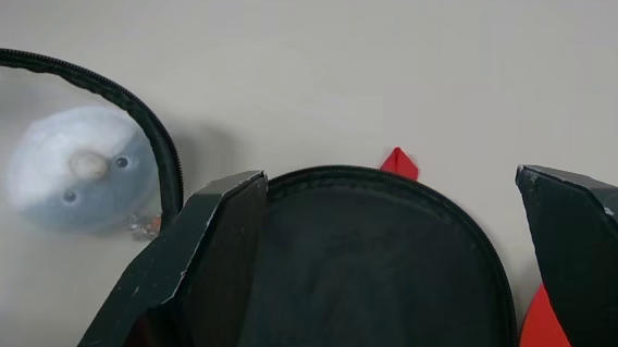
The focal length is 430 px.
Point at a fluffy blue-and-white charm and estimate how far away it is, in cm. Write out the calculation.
Pixel: (83, 166)
Edges: (81, 108), (81, 230)
Size in pixels = 230 - 108 = 122 px
Actual size ≈ 6.4 cm
Distance from the camera = focal length × actual size / size in pixels = 430 × 6.4 / 122 = 22.6 cm
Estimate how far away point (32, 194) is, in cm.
20.9
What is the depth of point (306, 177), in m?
0.252
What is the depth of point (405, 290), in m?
0.209
